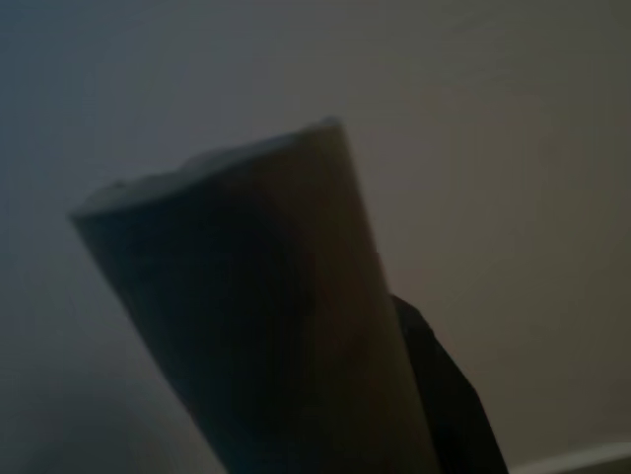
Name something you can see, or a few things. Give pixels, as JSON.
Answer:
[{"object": "thick pale cylinder", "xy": [266, 306]}]

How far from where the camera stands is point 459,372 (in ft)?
0.250

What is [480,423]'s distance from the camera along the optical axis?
71 mm

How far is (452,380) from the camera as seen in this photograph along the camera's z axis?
72mm

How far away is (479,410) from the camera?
0.074 m
